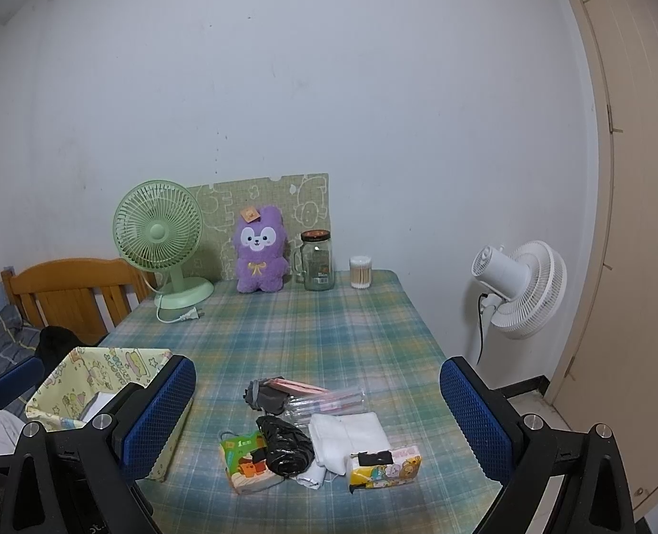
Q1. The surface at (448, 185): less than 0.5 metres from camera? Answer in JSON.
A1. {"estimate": false}

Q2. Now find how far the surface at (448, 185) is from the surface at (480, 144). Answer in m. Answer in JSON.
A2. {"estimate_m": 0.17}

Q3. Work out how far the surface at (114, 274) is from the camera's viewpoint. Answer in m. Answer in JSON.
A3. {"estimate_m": 0.76}

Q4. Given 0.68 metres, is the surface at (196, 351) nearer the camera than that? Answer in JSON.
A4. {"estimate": true}

